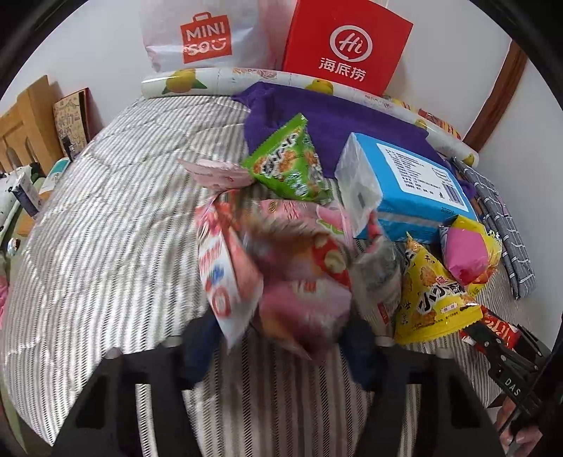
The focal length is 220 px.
Please tell me the depth of point (313,297) as seen from the camera. Answer in inches. Return JSON. Answer: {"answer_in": 3.5}
Is point (236,316) nearer the camera than point (394,116), or is it the reverse? Return JSON. Answer: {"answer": "point (236,316)"}
Report the depth difference of point (131,115) with respect to point (305,324). Answer in inches. Return JSON. Answer: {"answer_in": 6.2}
Depth reading at point (409,103)? Answer in inches. Return JSON. Answer: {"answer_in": 17.5}
